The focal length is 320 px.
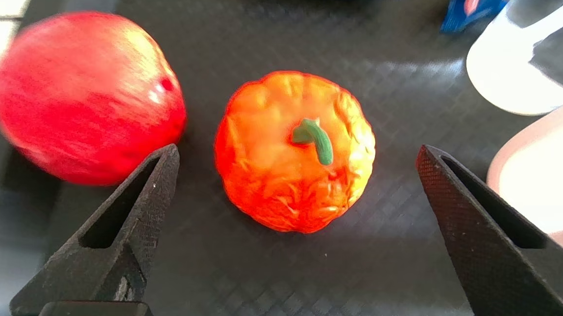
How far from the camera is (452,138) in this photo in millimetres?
200

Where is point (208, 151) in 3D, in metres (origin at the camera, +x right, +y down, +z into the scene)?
(-0.044, -0.004, 0.191)

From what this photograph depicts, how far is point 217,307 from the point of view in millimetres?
159

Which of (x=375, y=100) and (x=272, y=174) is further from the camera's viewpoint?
(x=375, y=100)

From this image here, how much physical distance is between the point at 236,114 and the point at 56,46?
7.8cm

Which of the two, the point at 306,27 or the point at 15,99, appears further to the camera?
the point at 306,27

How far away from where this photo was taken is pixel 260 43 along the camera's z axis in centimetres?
22.2

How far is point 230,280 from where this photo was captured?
0.536 ft

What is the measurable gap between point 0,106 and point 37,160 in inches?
1.00

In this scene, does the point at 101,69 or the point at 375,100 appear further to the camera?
the point at 375,100

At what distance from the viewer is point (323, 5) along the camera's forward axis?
236mm

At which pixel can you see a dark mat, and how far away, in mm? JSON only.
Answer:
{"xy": [262, 280], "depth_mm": 164}

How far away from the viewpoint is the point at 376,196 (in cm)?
18.3

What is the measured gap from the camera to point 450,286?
16.6 cm

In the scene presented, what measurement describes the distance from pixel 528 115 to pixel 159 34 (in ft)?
0.835

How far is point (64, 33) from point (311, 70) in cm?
14.0

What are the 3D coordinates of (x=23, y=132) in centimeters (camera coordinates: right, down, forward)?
(-10.7, -1.1, 12.8)

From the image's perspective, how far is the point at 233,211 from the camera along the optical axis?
0.178 m
